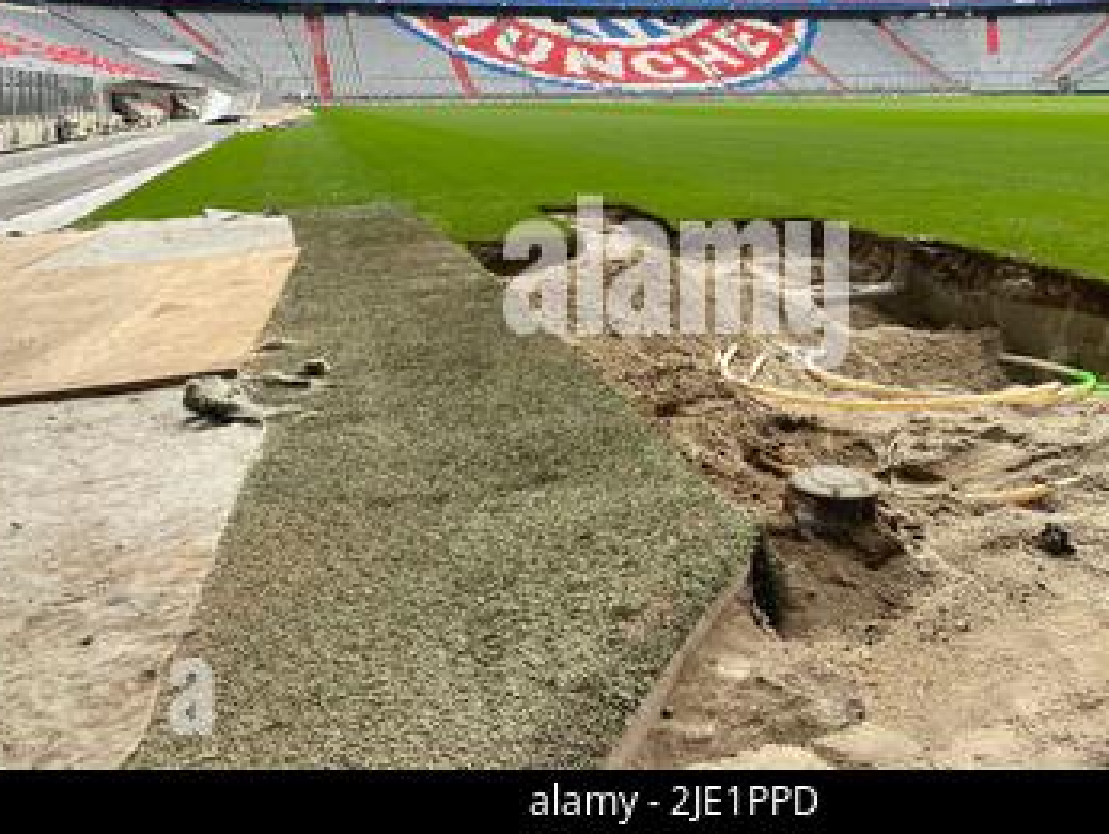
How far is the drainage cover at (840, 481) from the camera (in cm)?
335.6
